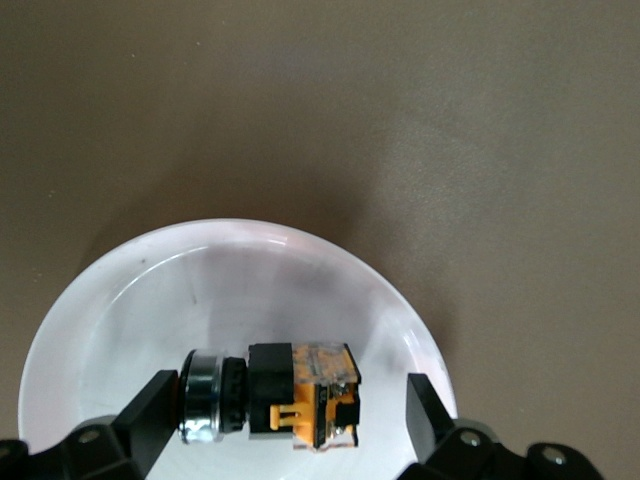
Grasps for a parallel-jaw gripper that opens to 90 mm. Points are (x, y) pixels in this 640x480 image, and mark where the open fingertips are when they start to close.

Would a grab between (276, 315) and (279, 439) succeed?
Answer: Yes

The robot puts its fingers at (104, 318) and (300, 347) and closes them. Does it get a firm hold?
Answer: No

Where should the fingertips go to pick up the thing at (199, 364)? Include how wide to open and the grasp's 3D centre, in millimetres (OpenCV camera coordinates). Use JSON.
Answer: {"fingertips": [[180, 353], [377, 362]], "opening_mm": 83, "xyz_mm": [-18, 49, 161]}

